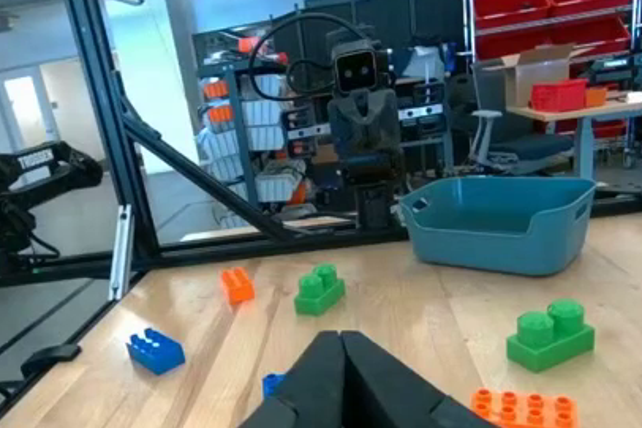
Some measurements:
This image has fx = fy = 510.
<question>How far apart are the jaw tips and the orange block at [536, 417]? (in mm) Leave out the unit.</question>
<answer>263</answer>
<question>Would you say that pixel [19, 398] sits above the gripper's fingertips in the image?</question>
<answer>Nope.</answer>
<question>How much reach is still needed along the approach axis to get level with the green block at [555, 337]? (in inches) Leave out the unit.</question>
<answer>10.0</answer>
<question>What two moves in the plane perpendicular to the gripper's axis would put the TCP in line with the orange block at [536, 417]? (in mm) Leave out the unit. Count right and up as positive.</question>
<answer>(143, -146)</answer>
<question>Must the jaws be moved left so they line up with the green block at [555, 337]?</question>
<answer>Nope.</answer>
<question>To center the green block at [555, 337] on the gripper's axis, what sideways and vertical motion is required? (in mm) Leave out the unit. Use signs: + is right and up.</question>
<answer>(196, -138)</answer>
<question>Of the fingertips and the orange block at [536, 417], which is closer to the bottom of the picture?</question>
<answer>The orange block at [536, 417].</answer>
